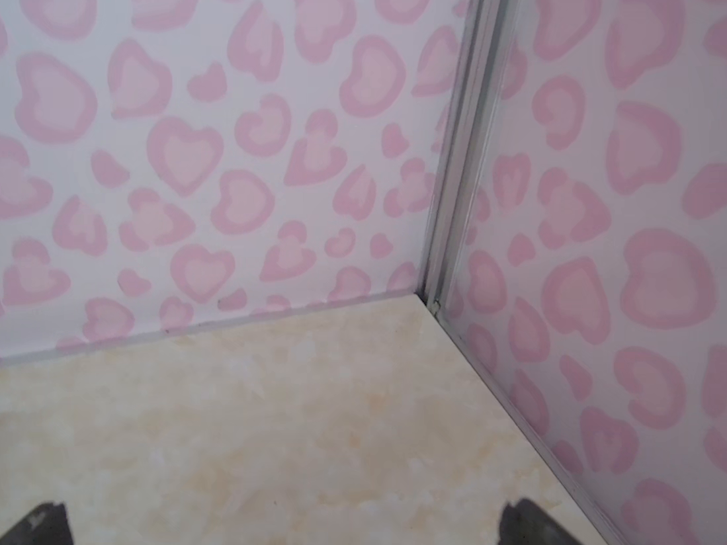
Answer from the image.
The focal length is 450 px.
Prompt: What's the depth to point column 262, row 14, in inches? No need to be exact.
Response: 15

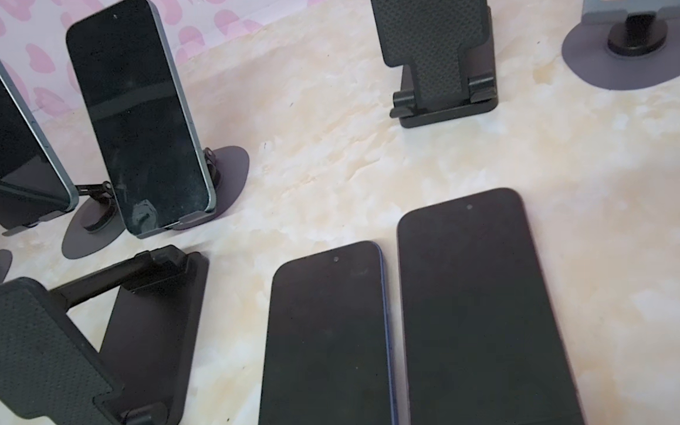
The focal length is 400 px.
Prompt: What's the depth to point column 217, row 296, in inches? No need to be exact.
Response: 11

